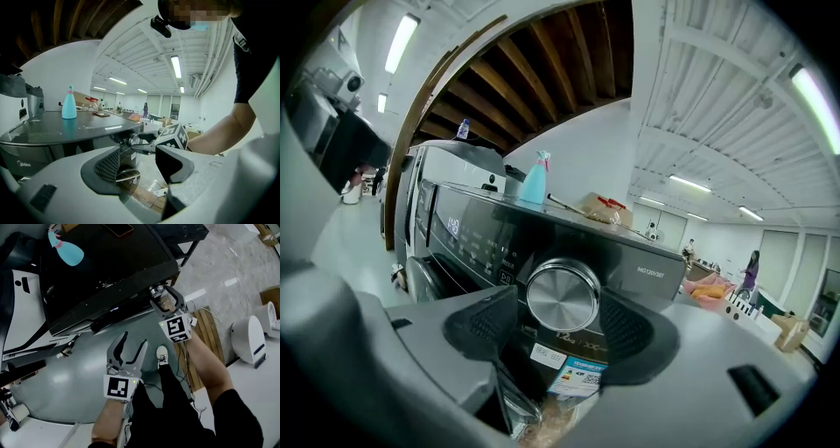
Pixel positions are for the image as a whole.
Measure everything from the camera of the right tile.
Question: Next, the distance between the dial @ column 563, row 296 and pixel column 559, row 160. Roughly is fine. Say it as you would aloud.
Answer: One hundred eighty-one centimetres.

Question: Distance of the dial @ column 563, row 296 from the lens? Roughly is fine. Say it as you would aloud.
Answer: Ten centimetres.

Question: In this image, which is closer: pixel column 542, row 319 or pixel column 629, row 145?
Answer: Pixel column 542, row 319.

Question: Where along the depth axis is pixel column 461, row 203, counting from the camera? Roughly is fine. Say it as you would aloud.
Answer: Sixteen centimetres.

